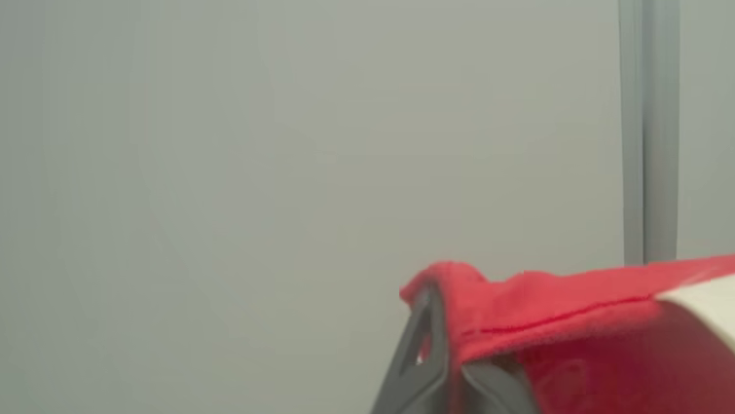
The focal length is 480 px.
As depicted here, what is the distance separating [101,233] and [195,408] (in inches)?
7.18

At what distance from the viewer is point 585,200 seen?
514 millimetres

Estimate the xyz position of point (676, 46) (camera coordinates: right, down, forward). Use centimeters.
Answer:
(34.5, -18.5, 50.4)

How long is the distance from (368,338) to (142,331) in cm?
20.6

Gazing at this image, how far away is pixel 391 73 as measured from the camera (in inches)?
18.78

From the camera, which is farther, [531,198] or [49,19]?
[531,198]

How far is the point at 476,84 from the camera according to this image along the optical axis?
487mm

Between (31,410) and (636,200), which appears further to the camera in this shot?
(636,200)

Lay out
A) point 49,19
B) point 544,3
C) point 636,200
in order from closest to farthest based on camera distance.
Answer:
point 49,19, point 544,3, point 636,200

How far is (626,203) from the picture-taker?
20.70 inches

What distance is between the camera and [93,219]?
45.6 centimetres

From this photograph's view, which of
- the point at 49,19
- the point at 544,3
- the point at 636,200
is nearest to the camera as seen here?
the point at 49,19

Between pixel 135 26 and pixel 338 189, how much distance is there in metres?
0.208

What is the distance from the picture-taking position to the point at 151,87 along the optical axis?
0.453 m

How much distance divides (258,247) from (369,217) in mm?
108

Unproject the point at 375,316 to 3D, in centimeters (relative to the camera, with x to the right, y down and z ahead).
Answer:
(0.8, 11.3, 49.4)

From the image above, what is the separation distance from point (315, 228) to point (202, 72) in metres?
0.164

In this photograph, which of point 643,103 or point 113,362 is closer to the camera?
point 113,362

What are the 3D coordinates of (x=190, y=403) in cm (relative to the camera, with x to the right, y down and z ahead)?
(-17.0, 19.0, 47.7)

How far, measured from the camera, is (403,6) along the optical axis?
18.48 inches

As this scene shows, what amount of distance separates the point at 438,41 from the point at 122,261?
0.352 meters

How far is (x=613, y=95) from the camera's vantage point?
1.669 feet

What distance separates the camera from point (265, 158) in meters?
0.469
